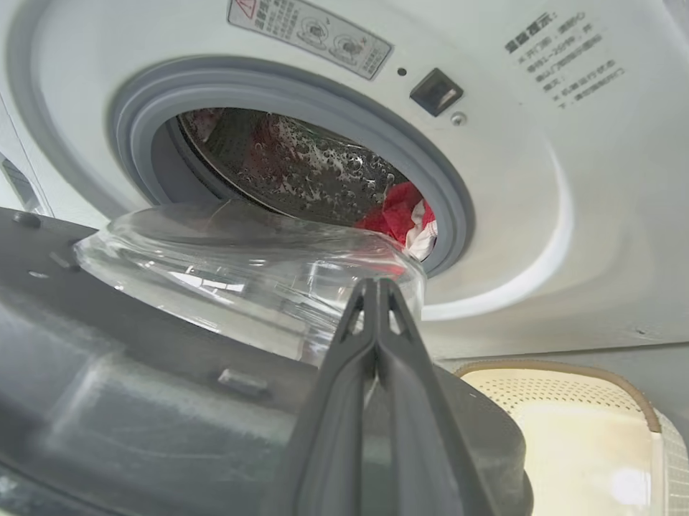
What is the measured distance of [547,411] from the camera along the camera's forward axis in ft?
1.42

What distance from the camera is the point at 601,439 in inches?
15.59

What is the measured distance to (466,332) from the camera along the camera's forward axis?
1.482ft

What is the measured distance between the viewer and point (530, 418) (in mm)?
438

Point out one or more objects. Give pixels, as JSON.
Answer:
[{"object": "glass bowl", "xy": [228, 264]}, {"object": "clothes", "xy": [399, 211]}, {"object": "drum", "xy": [278, 164]}]

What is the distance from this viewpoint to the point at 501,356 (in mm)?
500
